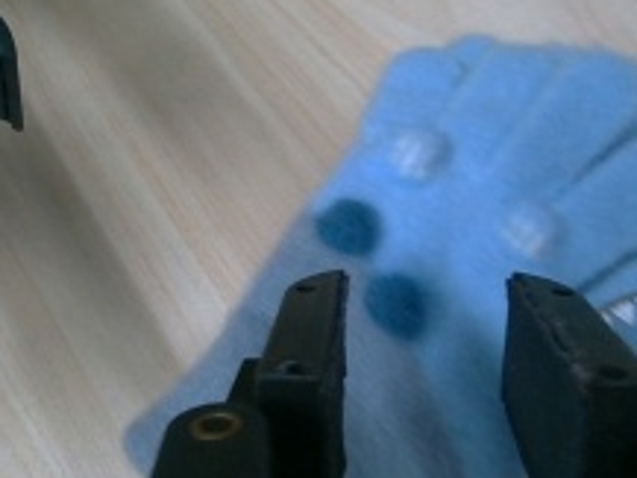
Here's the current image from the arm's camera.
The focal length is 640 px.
What's the distance to the glove at x=535, y=174 from the camera position in centimeters?
About 13.9cm.

Not the pixel distance, the real one: how far is the glove at x=535, y=174 from the spot at x=544, y=42 in centimeters?
About 4.1cm.

How far into the scene is the spot at x=482, y=282, counting from the camera in centimeters?
About 12.3cm.

Report the depth value at the spot at x=168, y=177. Answer in centimeters.
About 17.7cm.

Tell me the distance between the camera and the spot at x=438, y=77. Answer in centimeters.
About 15.2cm.

How far from the camera would you say the spot at x=635, y=168 is in centimeters?
About 13.5cm.

